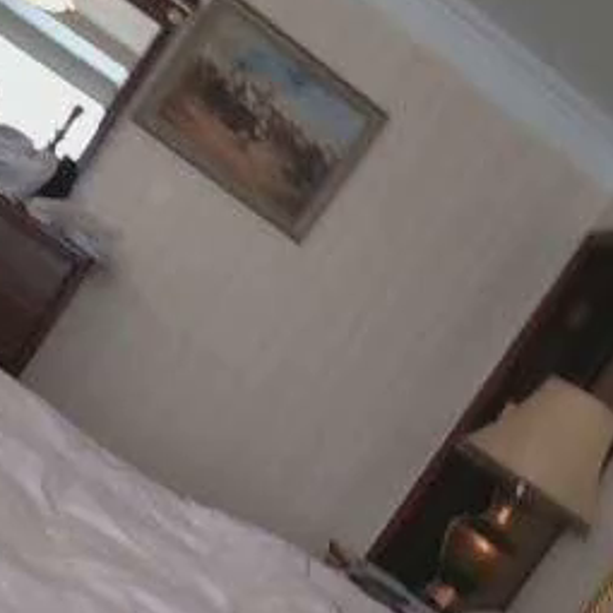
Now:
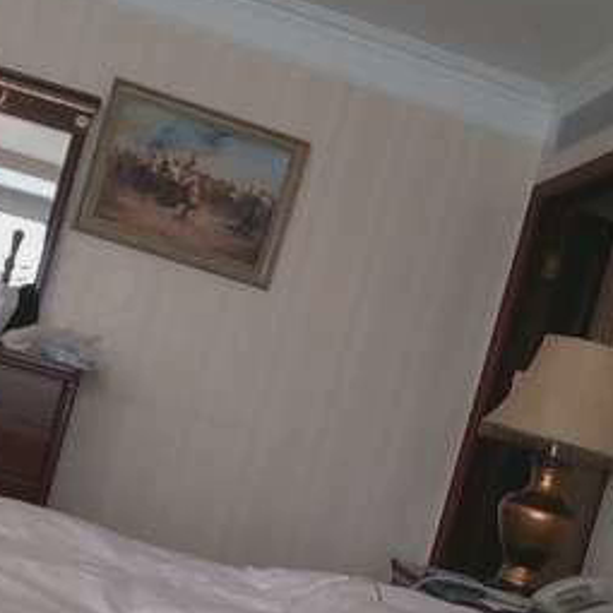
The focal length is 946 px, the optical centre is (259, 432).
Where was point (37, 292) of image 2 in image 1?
[76, 170]
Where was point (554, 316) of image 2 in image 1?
[564, 360]
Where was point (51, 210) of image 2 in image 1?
[116, 95]
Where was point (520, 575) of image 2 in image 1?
[446, 596]
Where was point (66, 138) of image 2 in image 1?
[154, 28]
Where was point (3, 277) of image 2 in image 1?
[49, 145]
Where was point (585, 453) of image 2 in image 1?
[548, 500]
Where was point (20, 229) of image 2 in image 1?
[80, 104]
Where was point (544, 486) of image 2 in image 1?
[499, 519]
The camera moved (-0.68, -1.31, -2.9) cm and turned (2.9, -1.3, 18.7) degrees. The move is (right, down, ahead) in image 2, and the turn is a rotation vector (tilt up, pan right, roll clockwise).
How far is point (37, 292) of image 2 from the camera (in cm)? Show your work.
Match in image 1: (76, 170)
Lens distortion: small
Corrected for the turn = (76, 170) rotated by (-2.9, 1.3, -18.7) degrees = (34, 289)
Parallax in x = 34 - 37 = -3 px, too small to triangulate
Estimated depth ~ 364.6 cm
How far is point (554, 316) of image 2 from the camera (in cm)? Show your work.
Match in image 1: (564, 360)
Lens distortion: small
Corrected for the turn = (564, 360) rotated by (-2.9, 1.3, -18.7) degrees = (554, 309)
Parallax in y = 309 - 316 = -7 px, too small to triangulate
Estimated depth ~ 390.1 cm
